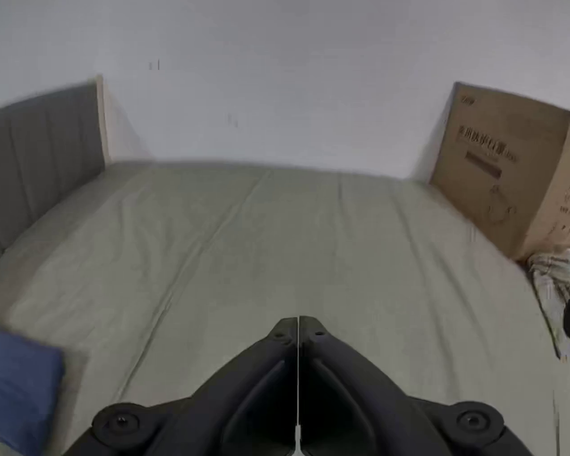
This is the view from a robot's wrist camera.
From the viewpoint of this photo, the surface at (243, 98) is 88.0 cm away.
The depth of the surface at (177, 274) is 46.6 cm.
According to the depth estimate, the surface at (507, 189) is 62.2 cm from the camera.
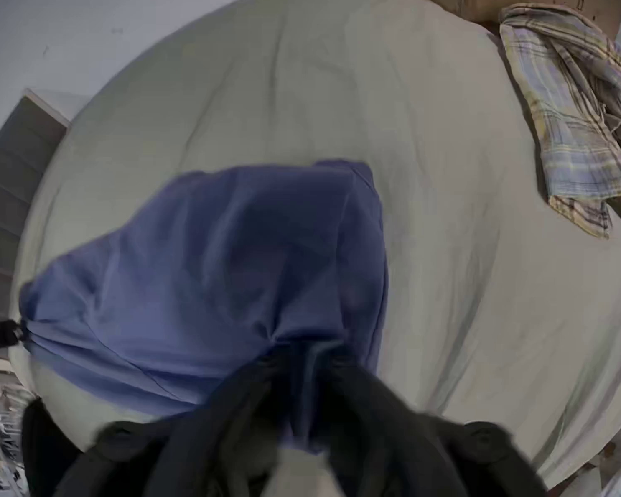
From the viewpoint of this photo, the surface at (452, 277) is 12.9 cm away.
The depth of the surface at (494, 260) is 12.5 cm.
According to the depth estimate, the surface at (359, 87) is 19.0 cm from the camera.
